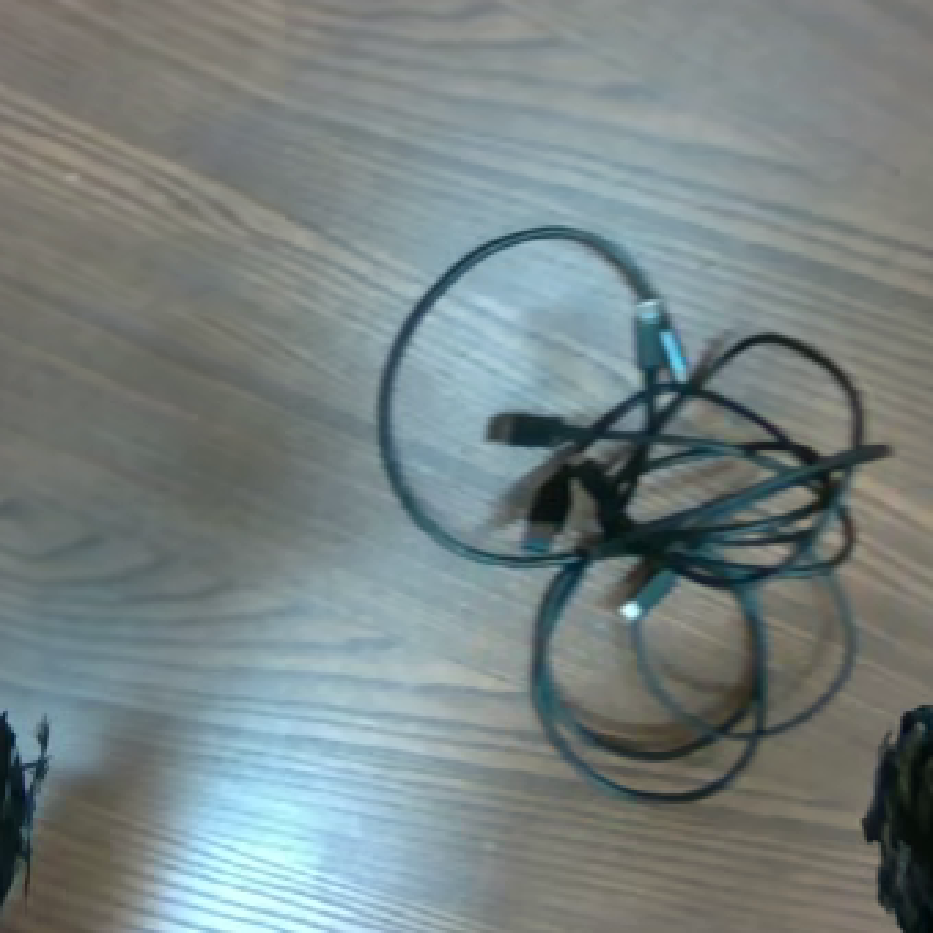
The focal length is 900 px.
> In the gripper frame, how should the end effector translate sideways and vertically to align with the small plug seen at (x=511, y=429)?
right 2.2 centimetres, down 10.0 centimetres
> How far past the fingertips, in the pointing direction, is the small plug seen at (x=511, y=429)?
about 31.0 centimetres
